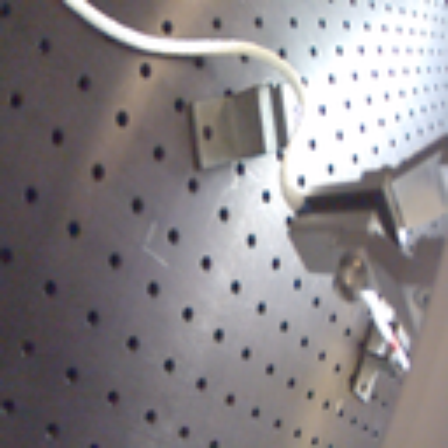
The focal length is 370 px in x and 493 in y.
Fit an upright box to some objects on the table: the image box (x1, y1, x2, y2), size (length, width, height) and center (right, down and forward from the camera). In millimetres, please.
- metal bracket: [189, 84, 294, 168], [52, 30, 28], [11, -42, 206] mm

